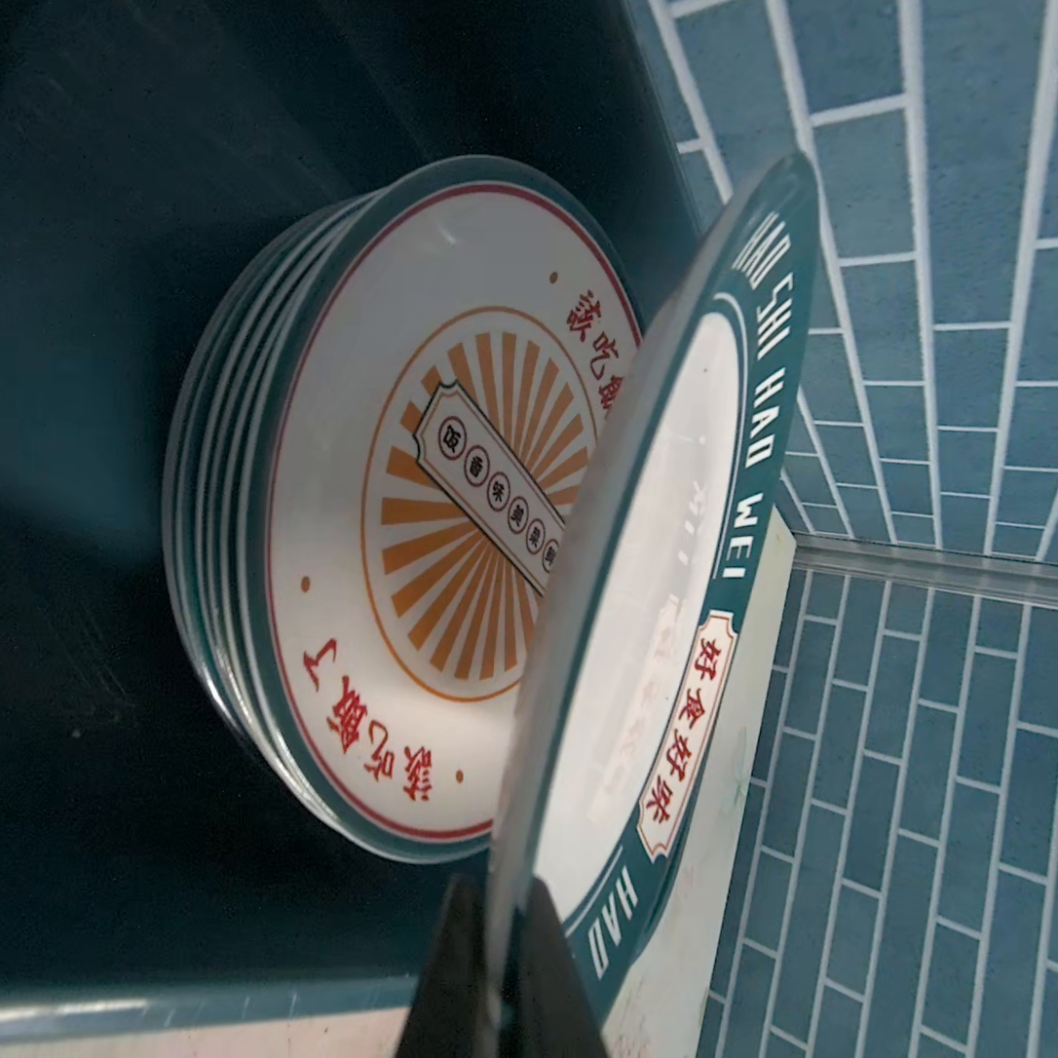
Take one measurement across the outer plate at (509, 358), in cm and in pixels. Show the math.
Actual size ≈ 15.5 cm
Edges: (322, 794), (516, 165)
Size in the image = sqrt((516 - 322)^2 + (794 - 165)^2) = 658 px
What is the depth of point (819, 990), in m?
0.676
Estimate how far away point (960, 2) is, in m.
0.221
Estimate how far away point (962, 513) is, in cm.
61.0
